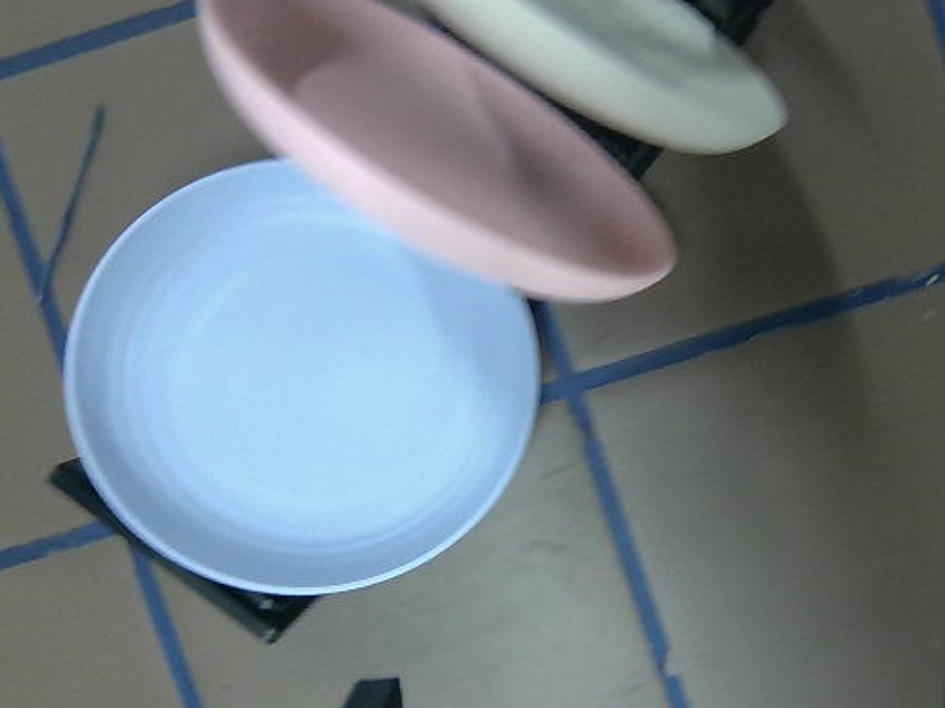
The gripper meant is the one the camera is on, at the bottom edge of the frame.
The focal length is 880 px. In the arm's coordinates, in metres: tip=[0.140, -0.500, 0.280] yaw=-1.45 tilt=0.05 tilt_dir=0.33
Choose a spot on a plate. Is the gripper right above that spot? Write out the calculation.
Plate: pixel (301, 398)
Going straight down, the gripper lands at: (630, 462)
Error right in the image: about -0.160 m
Error up in the image: about 0.034 m
Image right, in the arm's axes = (cos(yaw), sin(yaw)) = (cos(-1.45), sin(-1.45)) = (0.121, -0.993)
Image up, in the arm's axes = (-sin(yaw), cos(yaw)) = (0.993, 0.121)
Move = error right * image right + error up * image up = -0.160 * (0.121, -0.993) + 0.034 * (0.993, 0.121) = (0.014, 0.163) m
Target = tip + move = (0.140, -0.500) + (0.014, 0.163) = (0.154, -0.337) m
Distance to move = sqrt(0.014^2 + 0.163^2) = 0.164 m
Lined up (within 0.02 m)? 0.164 >= 0.02, so no
